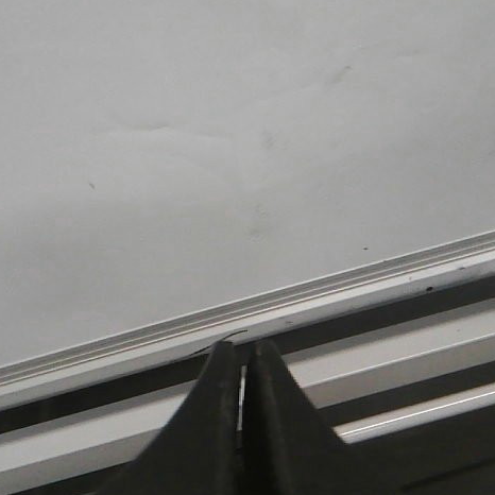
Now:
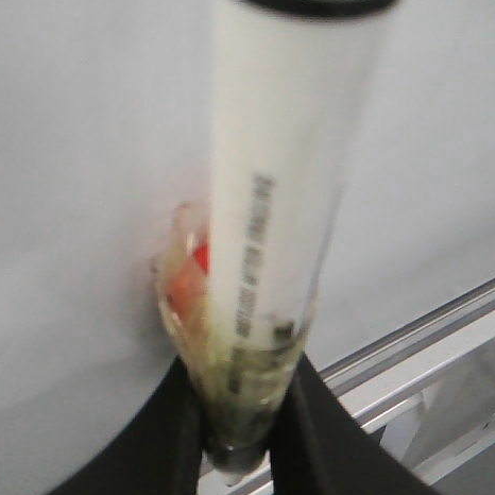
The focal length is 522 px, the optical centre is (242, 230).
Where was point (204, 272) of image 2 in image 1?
out of view
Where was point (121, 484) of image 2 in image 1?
on the gripper
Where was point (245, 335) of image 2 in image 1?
out of view
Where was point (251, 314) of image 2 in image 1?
out of view
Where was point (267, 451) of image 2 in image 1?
on the gripper
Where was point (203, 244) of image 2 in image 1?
out of view
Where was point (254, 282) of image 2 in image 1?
out of view
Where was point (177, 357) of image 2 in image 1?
on the gripper
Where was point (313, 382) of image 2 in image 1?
on the gripper
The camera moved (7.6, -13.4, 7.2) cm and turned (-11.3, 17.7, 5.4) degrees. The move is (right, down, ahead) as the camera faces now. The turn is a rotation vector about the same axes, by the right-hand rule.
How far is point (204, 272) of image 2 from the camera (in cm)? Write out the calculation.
Match in image 1: out of view, so can't triangulate
Depth ≈ 11.1 cm
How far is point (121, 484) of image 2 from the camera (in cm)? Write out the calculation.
Match in image 1: it moves with the camera, so can't triangulate
Depth ≈ 6.4 cm
